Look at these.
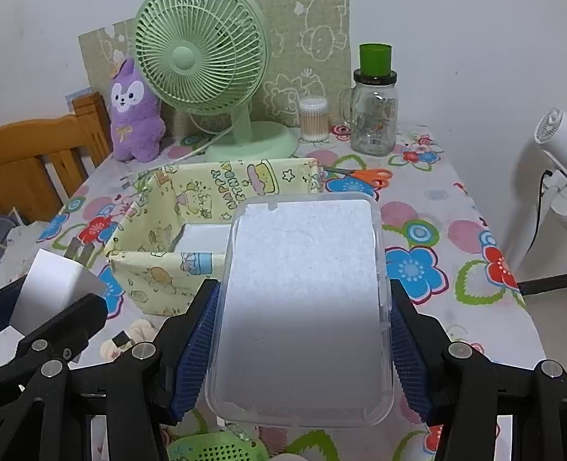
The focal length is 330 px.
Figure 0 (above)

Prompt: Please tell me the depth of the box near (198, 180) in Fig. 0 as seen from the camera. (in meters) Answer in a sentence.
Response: The camera sees the box near (198, 180) in Fig. 0 at a depth of 0.39 m.

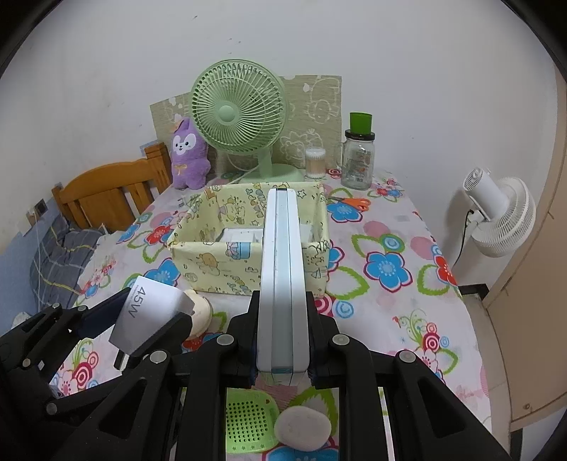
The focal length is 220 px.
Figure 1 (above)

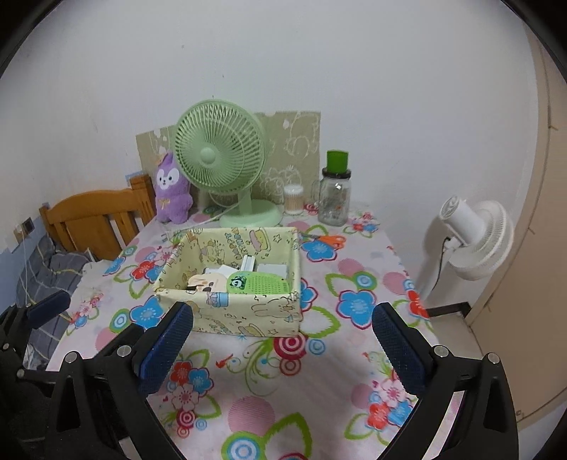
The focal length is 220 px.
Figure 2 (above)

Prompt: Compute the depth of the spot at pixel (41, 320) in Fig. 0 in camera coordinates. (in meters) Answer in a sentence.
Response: Seen from the camera, the spot at pixel (41, 320) in Fig. 0 lies at a depth of 0.12 m.

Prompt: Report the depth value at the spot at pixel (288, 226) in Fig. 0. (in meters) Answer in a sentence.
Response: The spot at pixel (288, 226) in Fig. 0 lies at roughly 0.12 m from the camera.

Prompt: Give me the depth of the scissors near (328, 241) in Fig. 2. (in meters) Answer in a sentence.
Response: Looking through the camera, the scissors near (328, 241) in Fig. 2 is about 0.50 m away.

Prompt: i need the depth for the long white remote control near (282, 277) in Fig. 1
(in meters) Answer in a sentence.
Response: In camera coordinates, the long white remote control near (282, 277) in Fig. 1 has a depth of 0.10 m.

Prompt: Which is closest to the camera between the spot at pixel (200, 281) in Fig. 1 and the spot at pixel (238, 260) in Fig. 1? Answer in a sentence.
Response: Of the spot at pixel (200, 281) in Fig. 1 and the spot at pixel (238, 260) in Fig. 1, the one in front from the camera's view is the spot at pixel (238, 260) in Fig. 1.

